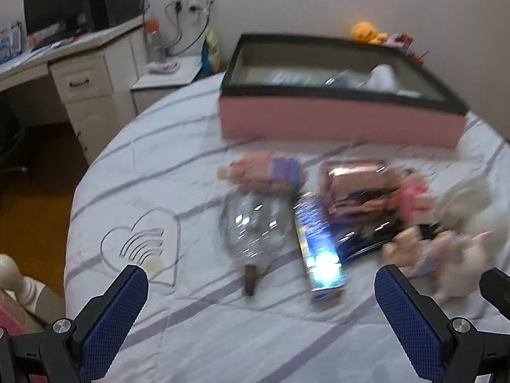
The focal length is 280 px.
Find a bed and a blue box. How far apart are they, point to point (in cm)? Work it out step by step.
Bed: at (220, 362), depth ≈ 12.2 cm
Blue box: at (318, 251), depth ≈ 16.0 cm
Gap across the image ≈ 7.7 cm
Depth gap = 16.0 - 12.2 = 3.8 cm
Straight-line distance = √(gap across the image² + depth gap²) = √(7.7² + 3.8²) = 8.6 cm
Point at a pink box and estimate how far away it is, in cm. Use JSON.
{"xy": [336, 119], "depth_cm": 25.4}
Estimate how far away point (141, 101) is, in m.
1.14
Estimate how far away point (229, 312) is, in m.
0.14
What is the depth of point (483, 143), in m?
0.28
